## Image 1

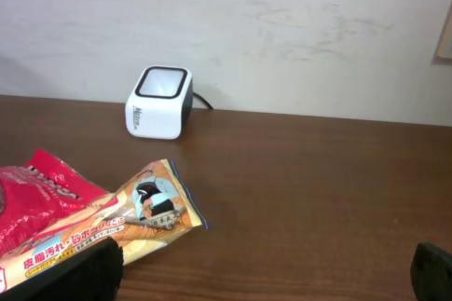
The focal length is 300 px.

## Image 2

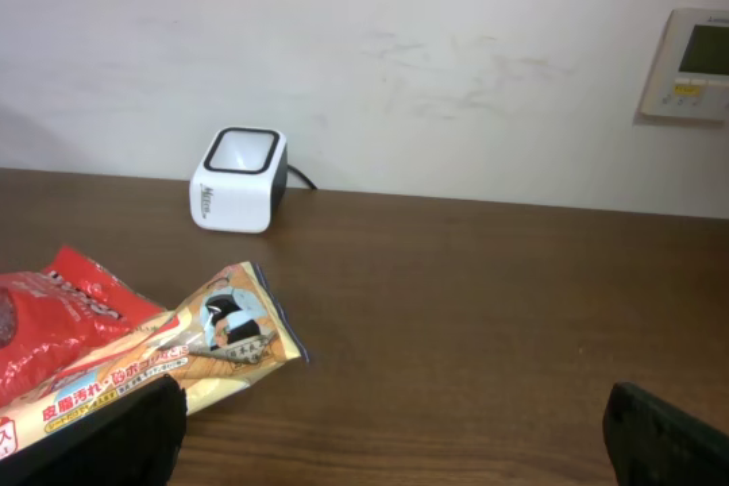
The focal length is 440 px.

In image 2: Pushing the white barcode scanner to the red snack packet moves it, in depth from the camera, closer
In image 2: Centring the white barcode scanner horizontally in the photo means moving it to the right.
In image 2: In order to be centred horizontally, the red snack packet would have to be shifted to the right.
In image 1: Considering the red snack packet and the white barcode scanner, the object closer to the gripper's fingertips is the red snack packet.
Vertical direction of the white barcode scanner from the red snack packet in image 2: up
